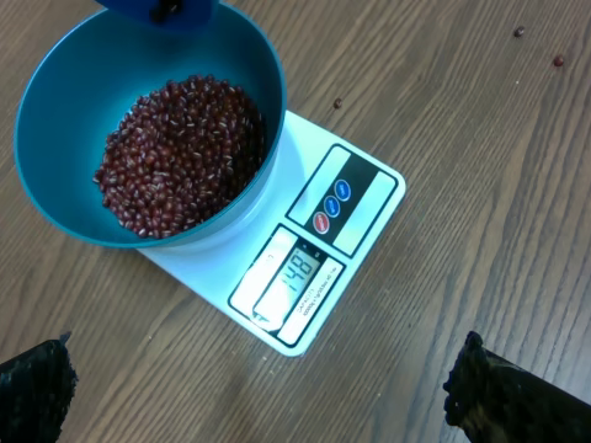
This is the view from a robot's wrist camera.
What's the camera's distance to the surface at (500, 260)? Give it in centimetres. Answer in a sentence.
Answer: The camera depth at the surface at (500, 260) is 28 centimeters.
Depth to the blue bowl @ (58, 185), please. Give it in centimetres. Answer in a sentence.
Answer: The blue bowl @ (58, 185) has a depth from the camera of 24 centimeters.
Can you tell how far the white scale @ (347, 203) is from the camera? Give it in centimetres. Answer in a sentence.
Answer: The camera sees the white scale @ (347, 203) at a depth of 29 centimeters.
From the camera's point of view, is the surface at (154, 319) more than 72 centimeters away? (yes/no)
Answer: No
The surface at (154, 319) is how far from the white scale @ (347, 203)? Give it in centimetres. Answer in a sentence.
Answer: The actual distance between the white scale @ (347, 203) and the surface at (154, 319) is close to 17 centimeters.
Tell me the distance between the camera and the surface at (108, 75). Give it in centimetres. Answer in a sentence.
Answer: The z-distance from the camera to the surface at (108, 75) is 28 centimeters.
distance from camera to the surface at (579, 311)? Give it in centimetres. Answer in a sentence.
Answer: The distance between the camera and the surface at (579, 311) comes out to 27 centimeters.
